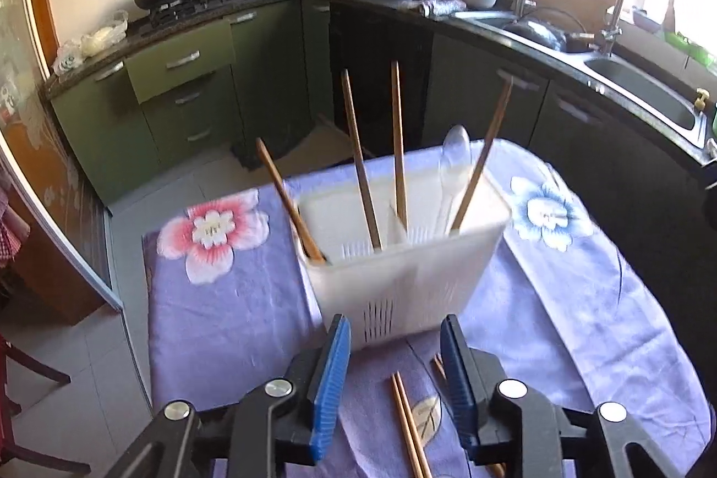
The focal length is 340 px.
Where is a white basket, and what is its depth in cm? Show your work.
Location: (392, 293)
Edges: (309, 278), (509, 221)
Apparent size = √((509 - 309)² + (278 - 221)²) = 208 px
Real size ≈ 13.3 cm
Distance from the camera = focal length · real size / apparent size = 340 · 13.3 / 208 = 21.7 cm
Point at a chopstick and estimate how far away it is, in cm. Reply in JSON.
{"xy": [373, 236], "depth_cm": 25.6}
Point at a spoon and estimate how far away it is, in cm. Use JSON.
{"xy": [456, 161], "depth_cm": 24.7}
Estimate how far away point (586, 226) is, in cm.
43.8
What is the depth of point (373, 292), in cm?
23.0
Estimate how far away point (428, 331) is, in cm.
33.4
